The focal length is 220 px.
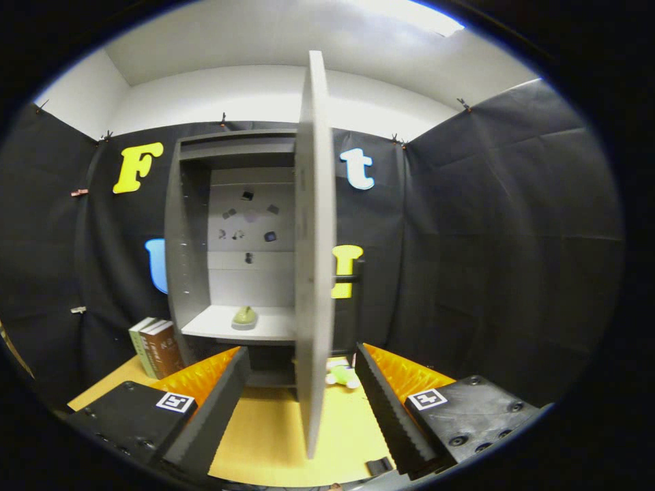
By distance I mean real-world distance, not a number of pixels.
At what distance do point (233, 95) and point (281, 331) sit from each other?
4.504 feet

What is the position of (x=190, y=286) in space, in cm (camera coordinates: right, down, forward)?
(-41.1, 13.8, 57.1)

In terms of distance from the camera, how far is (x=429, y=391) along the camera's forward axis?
6.8 cm

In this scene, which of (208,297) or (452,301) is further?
(452,301)

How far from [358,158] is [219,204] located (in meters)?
0.776

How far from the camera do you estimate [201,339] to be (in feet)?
2.030

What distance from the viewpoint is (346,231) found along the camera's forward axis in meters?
1.105

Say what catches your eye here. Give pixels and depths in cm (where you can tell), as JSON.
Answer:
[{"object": "grey cabinet", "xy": [188, 259], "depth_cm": 57.2}, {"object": "yellow tabletop", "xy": [270, 436]}, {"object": "dark handle", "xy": [347, 279]}]

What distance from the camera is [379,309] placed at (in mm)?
1156

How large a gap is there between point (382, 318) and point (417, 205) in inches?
28.99

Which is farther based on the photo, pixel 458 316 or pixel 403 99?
pixel 403 99

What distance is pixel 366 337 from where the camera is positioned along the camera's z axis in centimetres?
114.2

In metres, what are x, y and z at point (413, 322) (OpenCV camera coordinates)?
(0.479, 0.471, 1.097)

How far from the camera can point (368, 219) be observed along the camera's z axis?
1.134 meters

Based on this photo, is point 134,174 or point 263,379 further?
point 134,174

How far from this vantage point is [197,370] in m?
0.090

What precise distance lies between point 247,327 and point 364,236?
0.777 meters

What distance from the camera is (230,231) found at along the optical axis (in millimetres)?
756
